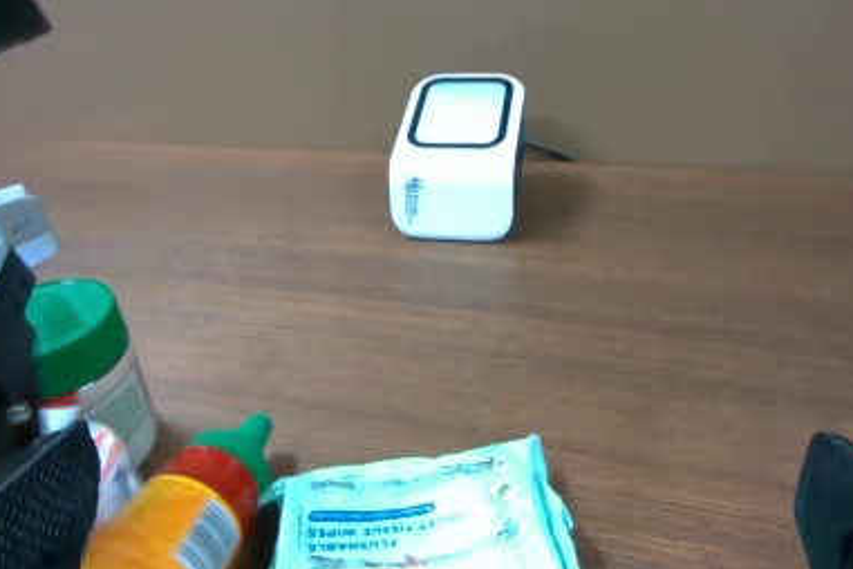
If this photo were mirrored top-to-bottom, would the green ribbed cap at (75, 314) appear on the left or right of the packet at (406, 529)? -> left
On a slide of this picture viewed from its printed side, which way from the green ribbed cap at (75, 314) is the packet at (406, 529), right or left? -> right
